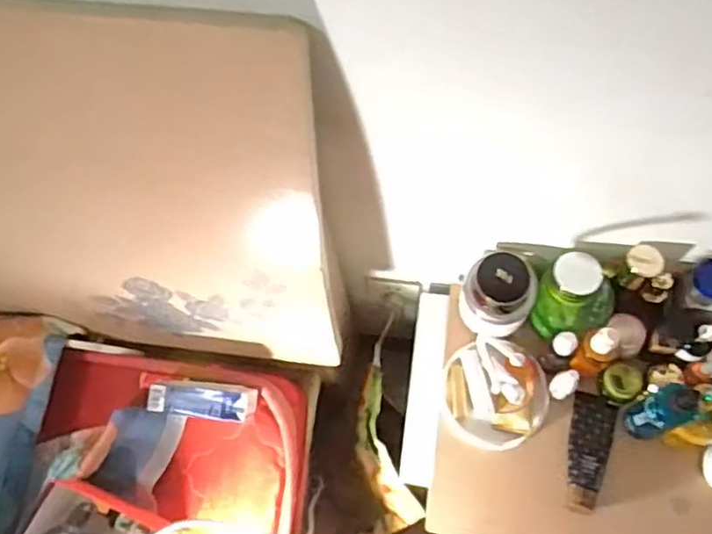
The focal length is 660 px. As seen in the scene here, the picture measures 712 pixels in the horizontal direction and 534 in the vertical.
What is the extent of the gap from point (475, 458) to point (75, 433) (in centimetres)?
58.0

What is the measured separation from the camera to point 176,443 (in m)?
0.909

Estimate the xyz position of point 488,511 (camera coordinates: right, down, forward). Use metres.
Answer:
(0.201, 0.372, 0.999)

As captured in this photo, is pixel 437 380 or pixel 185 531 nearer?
pixel 185 531

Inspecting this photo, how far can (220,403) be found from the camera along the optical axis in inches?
34.25

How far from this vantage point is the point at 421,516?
907mm

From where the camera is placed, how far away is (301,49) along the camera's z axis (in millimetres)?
533

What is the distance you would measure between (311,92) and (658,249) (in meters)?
0.510

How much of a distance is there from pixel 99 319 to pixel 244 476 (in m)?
0.284

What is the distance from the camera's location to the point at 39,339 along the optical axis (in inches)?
35.42

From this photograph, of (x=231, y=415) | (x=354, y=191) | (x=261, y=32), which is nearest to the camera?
(x=261, y=32)

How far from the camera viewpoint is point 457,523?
1019 mm

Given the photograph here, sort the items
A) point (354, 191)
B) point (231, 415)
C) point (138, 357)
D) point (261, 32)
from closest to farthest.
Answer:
point (261, 32) → point (354, 191) → point (231, 415) → point (138, 357)

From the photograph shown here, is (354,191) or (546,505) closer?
(354,191)

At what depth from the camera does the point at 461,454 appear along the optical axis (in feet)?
3.377

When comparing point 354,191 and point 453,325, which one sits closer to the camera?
point 354,191

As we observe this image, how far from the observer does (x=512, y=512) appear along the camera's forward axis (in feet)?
3.208

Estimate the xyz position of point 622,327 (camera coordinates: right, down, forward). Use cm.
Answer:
(36.7, 8.3, 89.0)

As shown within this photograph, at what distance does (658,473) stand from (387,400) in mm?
426

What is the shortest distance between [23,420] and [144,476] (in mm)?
168

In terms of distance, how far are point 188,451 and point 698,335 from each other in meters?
0.687

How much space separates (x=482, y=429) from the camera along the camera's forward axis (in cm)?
89.9

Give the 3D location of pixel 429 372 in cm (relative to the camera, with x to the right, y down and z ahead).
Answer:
(10.7, 15.4, 95.5)
